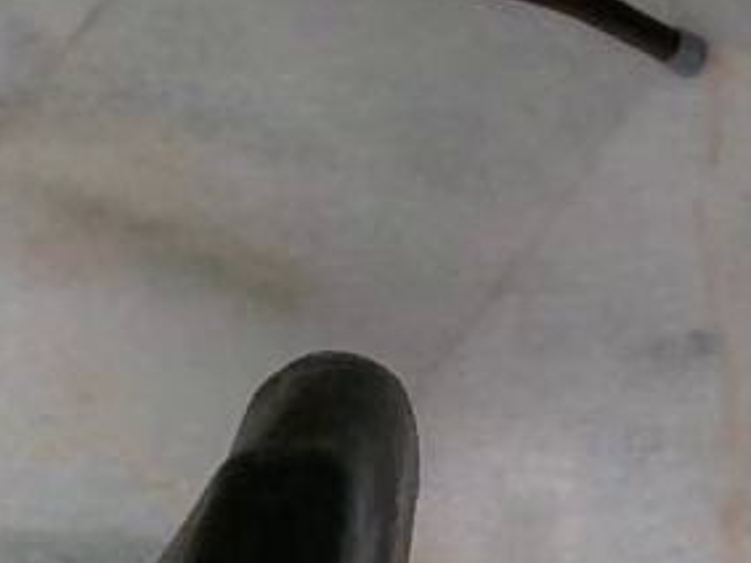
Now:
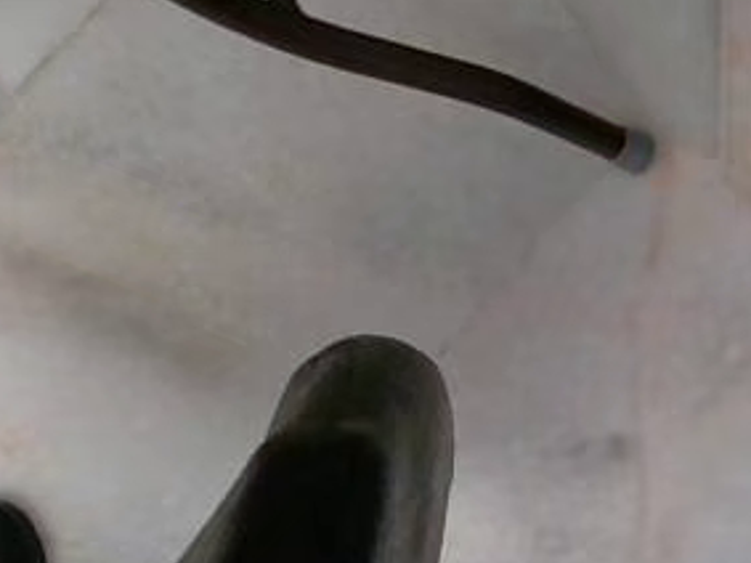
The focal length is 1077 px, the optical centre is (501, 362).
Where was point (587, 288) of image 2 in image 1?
[653, 191]
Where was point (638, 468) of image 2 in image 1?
[721, 362]
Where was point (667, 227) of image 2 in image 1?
[724, 126]
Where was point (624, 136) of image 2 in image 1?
[678, 38]
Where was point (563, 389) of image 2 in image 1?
[639, 290]
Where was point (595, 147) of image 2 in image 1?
[651, 50]
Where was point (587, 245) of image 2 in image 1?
[649, 150]
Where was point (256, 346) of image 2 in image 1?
[329, 274]
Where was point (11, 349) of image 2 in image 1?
[82, 298]
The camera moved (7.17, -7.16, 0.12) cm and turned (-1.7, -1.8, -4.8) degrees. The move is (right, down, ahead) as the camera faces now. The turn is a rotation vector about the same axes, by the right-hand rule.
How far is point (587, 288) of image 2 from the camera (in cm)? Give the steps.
Match in image 1: (653, 191)
Lens distortion: small
Without the rotation = (653, 191) rotated by (1.7, 1.8, 4.8) degrees = (704, 172)
Parallax in x = 704 - 587 = 117 px
Pixels from centre = 704 - 501 = 203 px
Depth = (focal length × move right - pixels from centre × move ahead) / parallax = (1077 × 7.17 - 203 × 0.12) / 117 = (7722.09 - 24.36) / 117 = 7697.73 / 117 = 65.8 cm
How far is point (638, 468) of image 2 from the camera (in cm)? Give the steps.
Match in image 1: (721, 362)
Lens distortion: small
Without the rotation = (721, 362) rotated by (1.7, 1.8, 4.8) degrees = (757, 350)
Parallax in x = 757 - 638 = 119 px
Pixels from centre = 757 - 501 = 256 px
Depth = (focal length × move right - pixels from centre × move ahead) / parallax = (1077 × 7.17 - 256 × 0.12) / 119 = (7722.09 - 30.72) / 119 = 7691.37 / 119 = 64.6 cm
